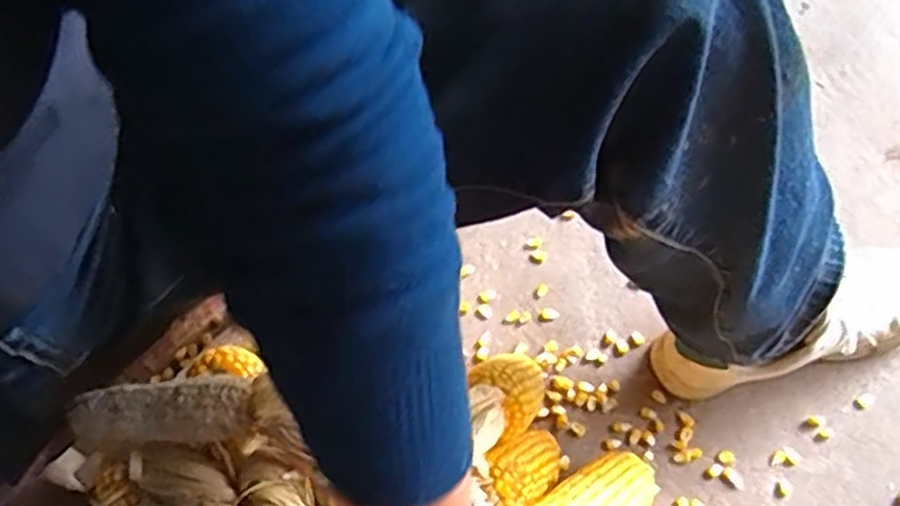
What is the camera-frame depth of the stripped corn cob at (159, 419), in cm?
46.4
